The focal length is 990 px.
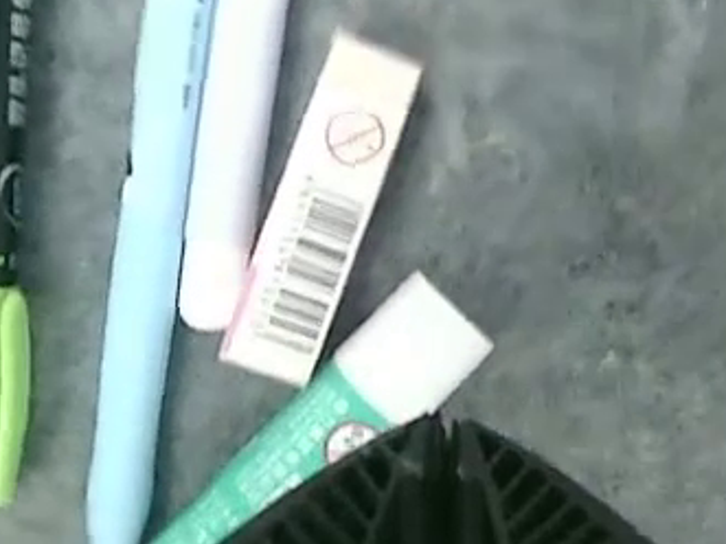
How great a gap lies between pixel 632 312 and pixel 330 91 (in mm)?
70

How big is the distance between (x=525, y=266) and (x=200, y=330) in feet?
0.201

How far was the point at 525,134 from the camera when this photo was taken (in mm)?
183

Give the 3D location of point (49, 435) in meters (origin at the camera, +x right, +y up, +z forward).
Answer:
(-0.057, -0.030, 0.193)

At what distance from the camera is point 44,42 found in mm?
186

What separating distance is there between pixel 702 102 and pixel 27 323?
5.08 inches

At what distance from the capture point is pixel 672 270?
184mm

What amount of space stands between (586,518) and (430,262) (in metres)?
0.086

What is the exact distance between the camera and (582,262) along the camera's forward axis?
7.28 inches

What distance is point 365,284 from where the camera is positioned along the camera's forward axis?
0.615 feet

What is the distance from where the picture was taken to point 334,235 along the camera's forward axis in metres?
0.175

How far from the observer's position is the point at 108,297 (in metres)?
0.184

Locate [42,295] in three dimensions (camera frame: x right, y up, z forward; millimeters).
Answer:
(-57, -4, 190)

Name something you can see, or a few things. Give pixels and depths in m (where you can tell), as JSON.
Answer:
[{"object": "eraser", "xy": [323, 202], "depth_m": 0.174}, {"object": "tube", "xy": [288, 466]}]

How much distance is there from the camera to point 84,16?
0.608 ft
